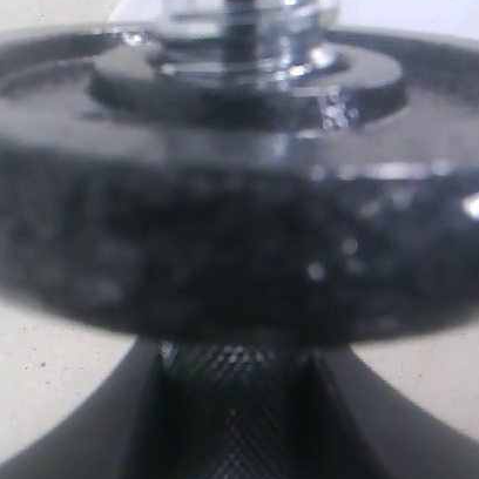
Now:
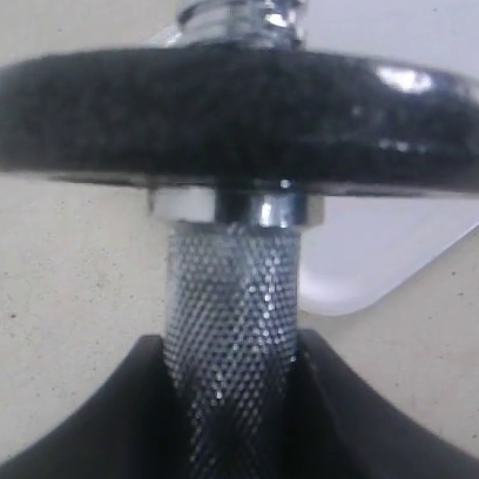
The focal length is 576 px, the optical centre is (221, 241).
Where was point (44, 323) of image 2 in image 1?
[62, 363]
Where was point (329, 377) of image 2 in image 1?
on the gripper
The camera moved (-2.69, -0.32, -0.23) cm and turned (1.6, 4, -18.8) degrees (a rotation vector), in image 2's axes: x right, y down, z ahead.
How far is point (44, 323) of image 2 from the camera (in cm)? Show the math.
Match in image 1: (62, 363)
Lens distortion: small
Corrected for the turn = (62, 363) rotated by (-1.6, -4, 18.8) degrees = (-17, 317)
Shift in x = -17 - 44 = -61 px
Pixels from centre = -17 - 221 = -238 px
Depth = (focal length · move right - pixels from centre · move ahead) / shift = (576 · (-2.69) - (-238) · (-0.23)) / (-61) = (-1549.44 - 54.74) / (-61) = -1604.18 / (-61) = 26.3 cm
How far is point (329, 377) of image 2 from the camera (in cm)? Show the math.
Match in image 1: it moves with the camera, so can't triangulate
Depth by eye ≈ 9.6 cm
